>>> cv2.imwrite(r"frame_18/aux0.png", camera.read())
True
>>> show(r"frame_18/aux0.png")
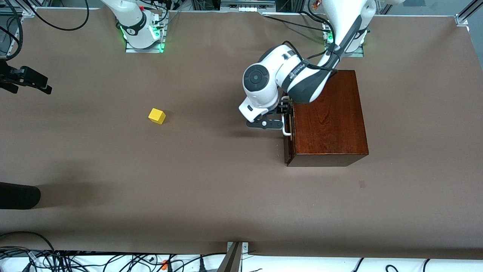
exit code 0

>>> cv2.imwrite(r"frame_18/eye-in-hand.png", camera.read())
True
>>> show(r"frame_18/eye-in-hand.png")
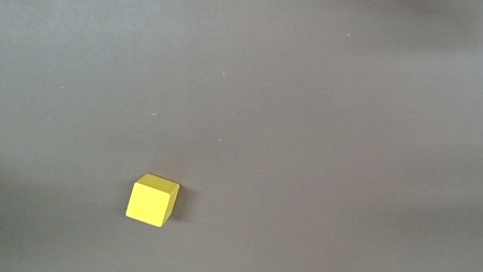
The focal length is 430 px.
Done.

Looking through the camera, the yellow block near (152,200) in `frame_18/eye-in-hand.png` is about 21.8 inches away.
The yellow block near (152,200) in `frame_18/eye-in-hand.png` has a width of 2.3 inches.
